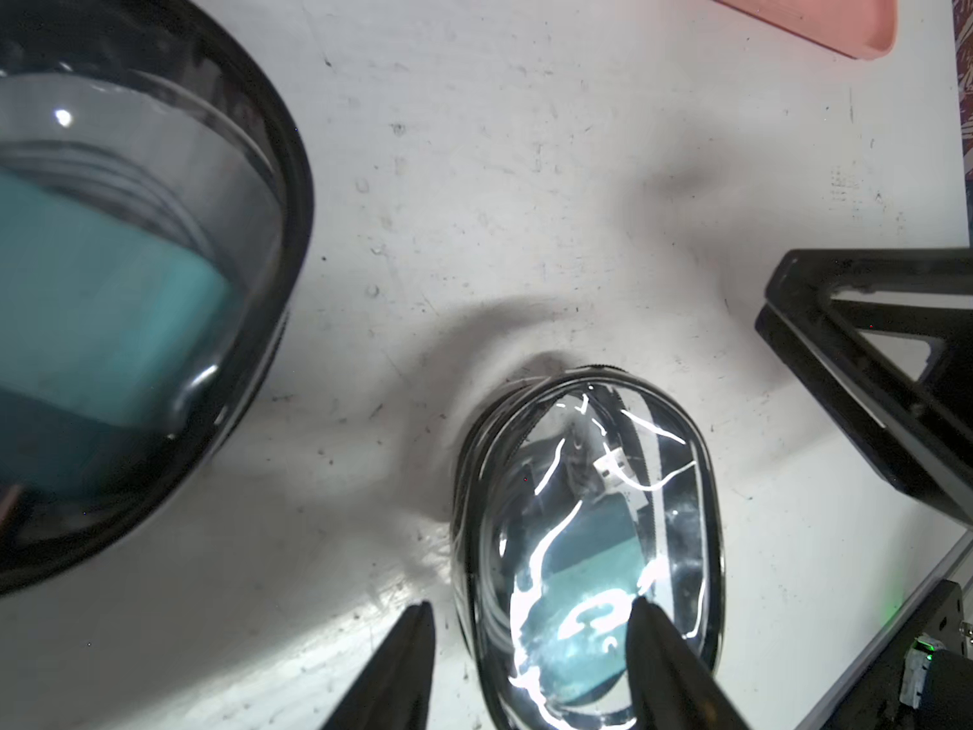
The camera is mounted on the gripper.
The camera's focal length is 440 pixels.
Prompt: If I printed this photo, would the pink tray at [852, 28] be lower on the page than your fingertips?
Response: No.

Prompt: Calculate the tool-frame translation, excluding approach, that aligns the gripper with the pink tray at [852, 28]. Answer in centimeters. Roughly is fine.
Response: 21 centimeters to the right; 15 centimeters up.

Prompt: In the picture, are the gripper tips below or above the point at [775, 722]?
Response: Above.

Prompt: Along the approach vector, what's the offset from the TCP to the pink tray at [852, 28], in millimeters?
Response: 288 millimeters.

